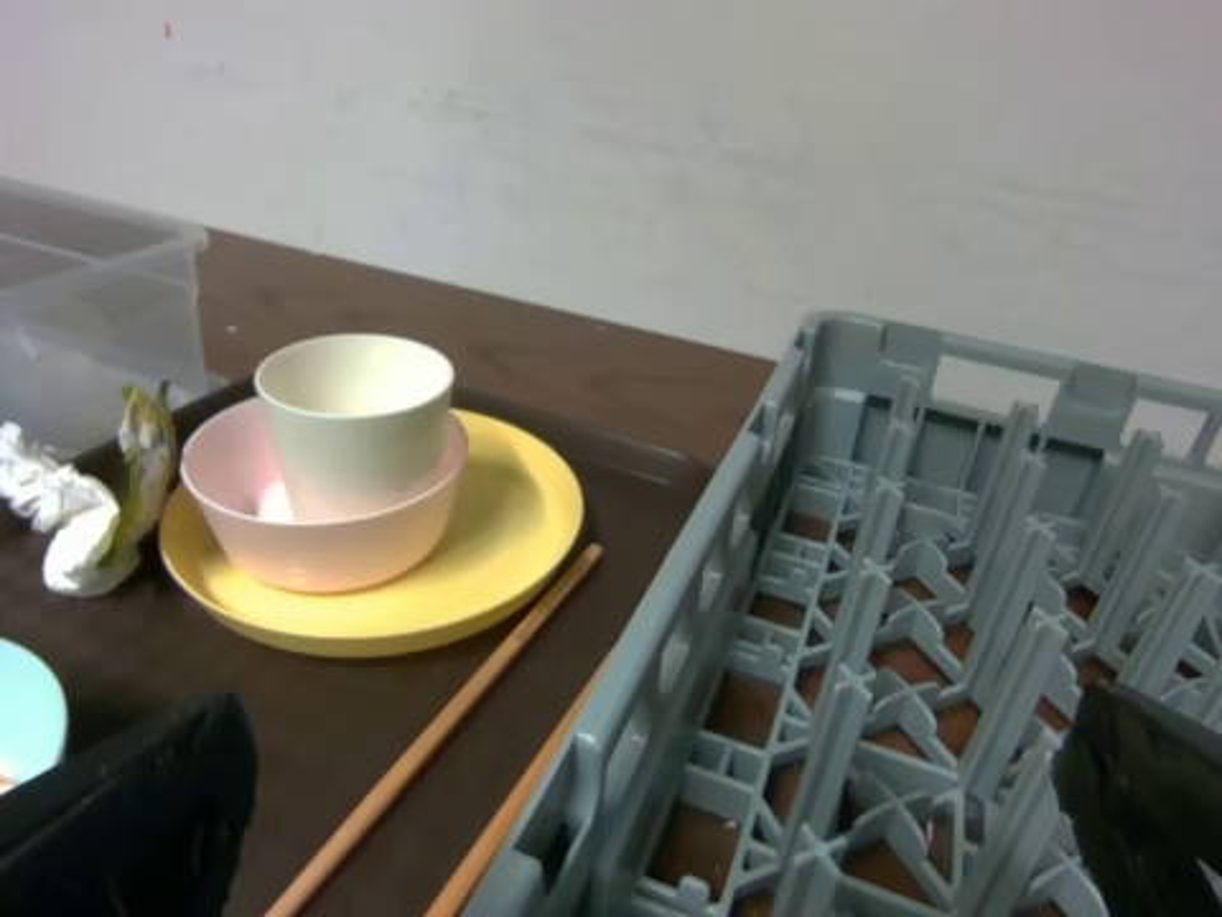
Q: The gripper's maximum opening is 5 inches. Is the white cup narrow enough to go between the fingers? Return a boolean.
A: True
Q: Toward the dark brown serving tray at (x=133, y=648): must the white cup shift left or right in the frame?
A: Left
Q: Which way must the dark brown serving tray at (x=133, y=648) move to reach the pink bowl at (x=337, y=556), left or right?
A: Right
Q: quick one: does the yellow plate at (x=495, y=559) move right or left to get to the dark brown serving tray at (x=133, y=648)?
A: Left
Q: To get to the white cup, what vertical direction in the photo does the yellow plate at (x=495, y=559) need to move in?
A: Up
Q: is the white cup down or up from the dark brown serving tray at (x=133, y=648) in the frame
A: Up
